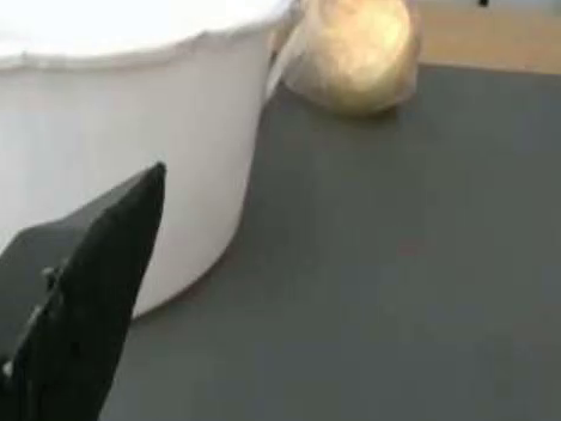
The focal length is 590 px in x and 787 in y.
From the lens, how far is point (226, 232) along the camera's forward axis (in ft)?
0.900

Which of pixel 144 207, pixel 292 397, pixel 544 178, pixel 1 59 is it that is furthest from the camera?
pixel 544 178

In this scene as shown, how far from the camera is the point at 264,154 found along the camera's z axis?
36.8 centimetres

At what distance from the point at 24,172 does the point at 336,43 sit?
0.258 metres

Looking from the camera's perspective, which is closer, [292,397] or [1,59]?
[1,59]

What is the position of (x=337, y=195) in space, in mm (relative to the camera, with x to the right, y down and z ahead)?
(34, -7, 334)

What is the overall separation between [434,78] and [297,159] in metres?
0.205

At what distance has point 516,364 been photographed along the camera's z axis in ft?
0.774

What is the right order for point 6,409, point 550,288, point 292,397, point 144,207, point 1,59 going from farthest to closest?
point 550,288
point 292,397
point 1,59
point 144,207
point 6,409

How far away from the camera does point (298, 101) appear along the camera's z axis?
1.449ft

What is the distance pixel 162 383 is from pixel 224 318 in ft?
0.126

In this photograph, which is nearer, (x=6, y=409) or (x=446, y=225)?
(x=6, y=409)

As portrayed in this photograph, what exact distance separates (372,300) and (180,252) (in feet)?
0.284

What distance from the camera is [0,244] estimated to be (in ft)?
0.672

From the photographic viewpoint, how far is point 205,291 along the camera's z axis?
0.259m

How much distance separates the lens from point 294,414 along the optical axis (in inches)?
8.22

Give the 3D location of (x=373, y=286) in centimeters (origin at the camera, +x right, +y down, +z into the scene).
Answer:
(4.5, 2.7, 27.0)

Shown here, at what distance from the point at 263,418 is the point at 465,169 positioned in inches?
8.77

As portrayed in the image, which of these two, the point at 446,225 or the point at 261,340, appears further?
the point at 446,225

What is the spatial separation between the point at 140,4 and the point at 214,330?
183 millimetres

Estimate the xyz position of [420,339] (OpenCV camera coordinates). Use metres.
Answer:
(0.061, 0.041, 0.244)

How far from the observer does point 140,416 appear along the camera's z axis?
7.98 inches

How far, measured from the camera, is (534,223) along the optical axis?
0.326m
